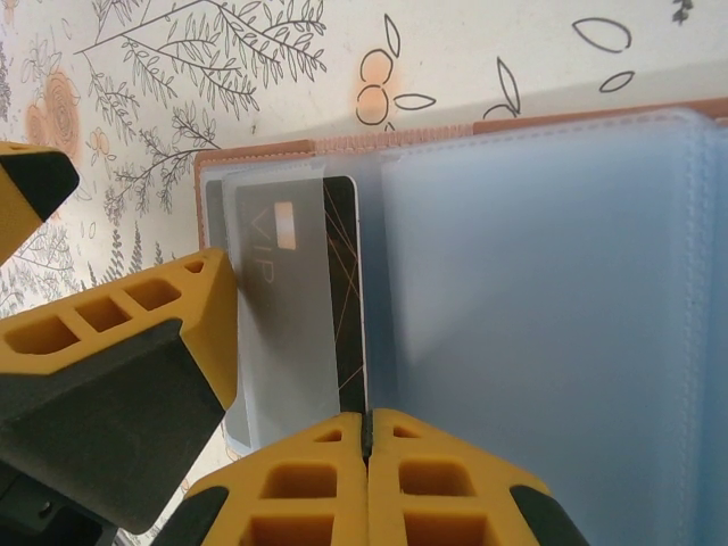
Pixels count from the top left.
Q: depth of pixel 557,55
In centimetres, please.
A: 7.7 centimetres, roughly.
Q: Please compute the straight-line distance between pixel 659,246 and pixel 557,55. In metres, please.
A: 0.037 metres or so.
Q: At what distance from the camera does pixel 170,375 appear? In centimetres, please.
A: Close to 9.5 centimetres.
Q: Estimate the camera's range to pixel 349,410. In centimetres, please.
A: I'd say 10.3 centimetres.
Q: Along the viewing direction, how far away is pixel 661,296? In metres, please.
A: The depth is 0.068 metres.
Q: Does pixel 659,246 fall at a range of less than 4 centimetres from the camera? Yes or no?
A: No
